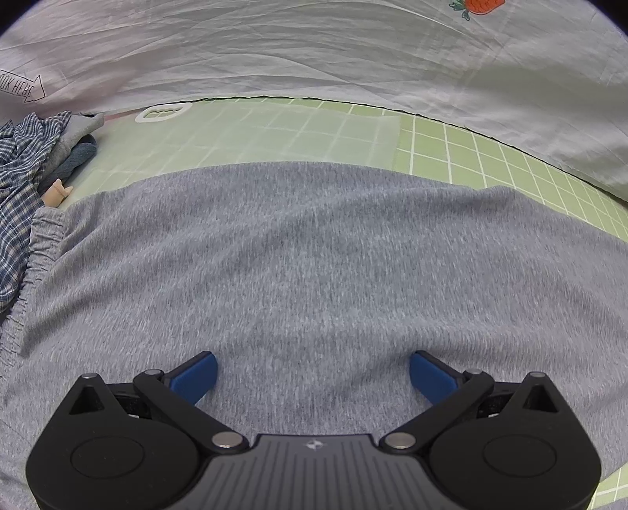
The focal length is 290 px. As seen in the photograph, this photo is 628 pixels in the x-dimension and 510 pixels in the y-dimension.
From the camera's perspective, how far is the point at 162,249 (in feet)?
0.588

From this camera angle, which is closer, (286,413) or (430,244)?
(286,413)

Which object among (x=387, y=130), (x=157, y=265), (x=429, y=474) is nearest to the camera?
(x=429, y=474)

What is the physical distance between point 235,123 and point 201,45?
6.75 inches

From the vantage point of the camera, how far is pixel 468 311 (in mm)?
155

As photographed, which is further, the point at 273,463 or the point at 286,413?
the point at 286,413

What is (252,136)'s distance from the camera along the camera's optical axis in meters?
0.269

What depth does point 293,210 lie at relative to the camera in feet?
0.632

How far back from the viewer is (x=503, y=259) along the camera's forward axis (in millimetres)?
170

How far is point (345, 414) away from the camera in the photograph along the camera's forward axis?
0.441 ft

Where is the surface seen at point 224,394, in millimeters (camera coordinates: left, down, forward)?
(44, 52, 139)

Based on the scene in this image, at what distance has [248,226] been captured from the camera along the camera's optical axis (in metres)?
0.187

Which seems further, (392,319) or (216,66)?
(216,66)

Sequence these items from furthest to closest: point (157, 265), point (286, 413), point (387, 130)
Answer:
point (387, 130) > point (157, 265) > point (286, 413)

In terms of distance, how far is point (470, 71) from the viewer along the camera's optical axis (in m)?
0.255

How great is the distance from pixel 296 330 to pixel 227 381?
44 mm

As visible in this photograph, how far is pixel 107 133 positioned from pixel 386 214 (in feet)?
1.347

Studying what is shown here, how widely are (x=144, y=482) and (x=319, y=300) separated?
0.427ft

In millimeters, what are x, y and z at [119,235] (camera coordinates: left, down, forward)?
(142, -41, 185)

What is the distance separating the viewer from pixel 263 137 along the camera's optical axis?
0.267m

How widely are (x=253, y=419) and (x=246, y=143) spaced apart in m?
0.245

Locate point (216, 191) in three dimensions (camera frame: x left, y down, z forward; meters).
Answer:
(0.070, -0.073, 0.204)

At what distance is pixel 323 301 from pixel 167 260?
10.4 centimetres
